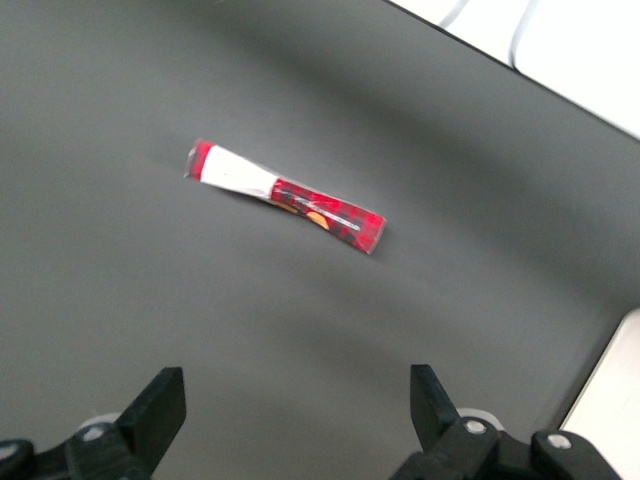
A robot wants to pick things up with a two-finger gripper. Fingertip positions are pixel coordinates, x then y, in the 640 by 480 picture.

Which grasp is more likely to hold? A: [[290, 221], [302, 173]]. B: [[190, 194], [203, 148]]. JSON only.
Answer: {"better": "A", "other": "finger_hits_object"}

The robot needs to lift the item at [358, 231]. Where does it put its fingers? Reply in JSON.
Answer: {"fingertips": [[279, 214], [296, 173]]}

